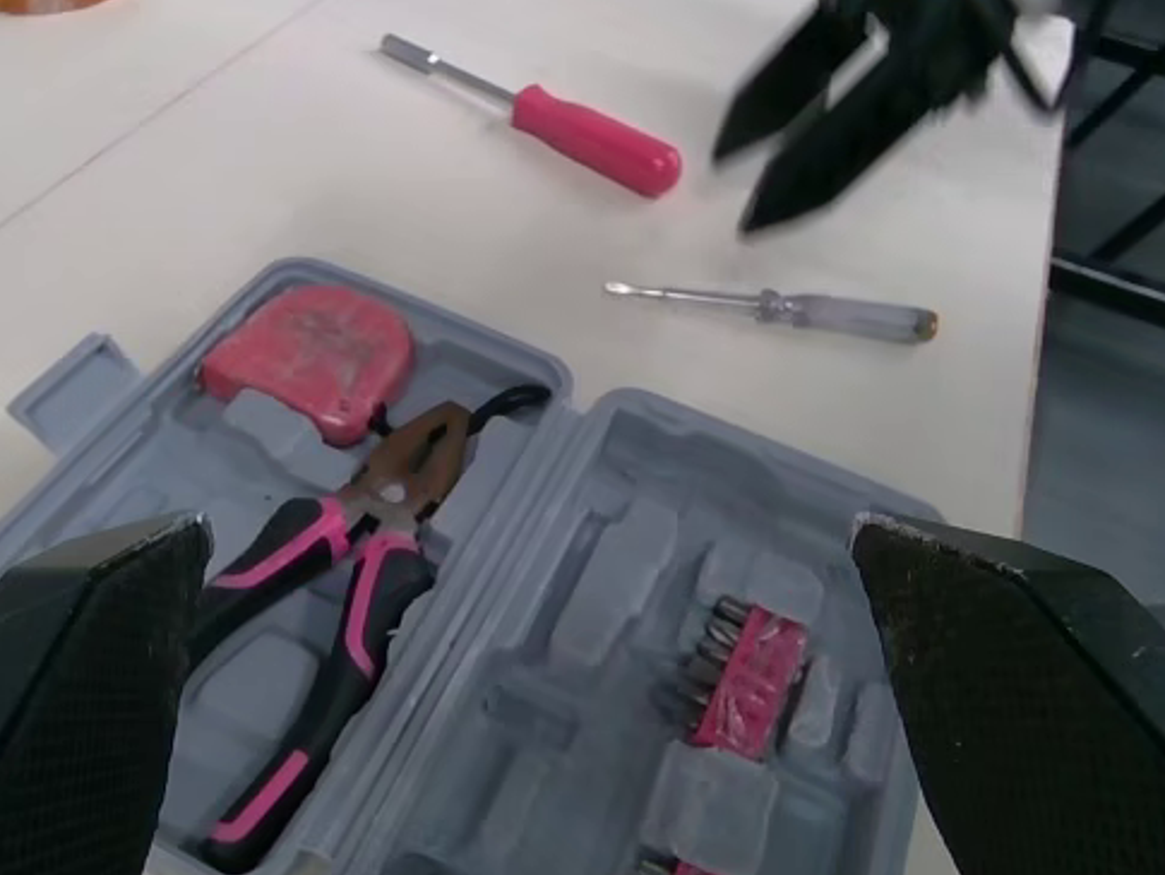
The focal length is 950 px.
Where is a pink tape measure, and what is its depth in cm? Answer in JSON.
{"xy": [315, 342], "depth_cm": 32.0}
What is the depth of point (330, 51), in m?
0.482
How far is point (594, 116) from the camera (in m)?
0.435
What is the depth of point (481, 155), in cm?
43.5
